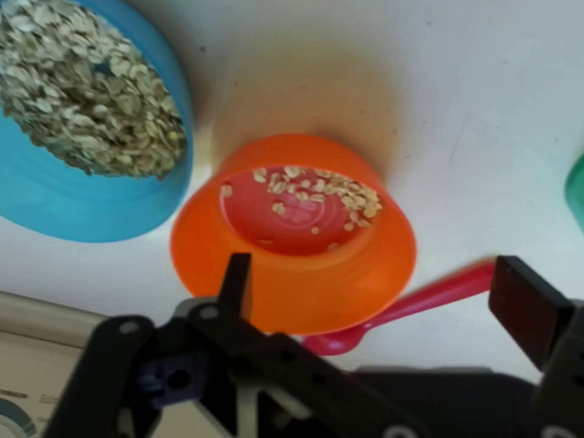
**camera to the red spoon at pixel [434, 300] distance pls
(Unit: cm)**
29.4 cm

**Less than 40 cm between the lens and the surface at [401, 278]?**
Yep

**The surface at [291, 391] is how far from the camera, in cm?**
8.1 cm

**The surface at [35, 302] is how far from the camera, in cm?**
33.3 cm

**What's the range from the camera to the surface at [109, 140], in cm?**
21.6 cm

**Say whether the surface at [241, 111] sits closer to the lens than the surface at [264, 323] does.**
Yep

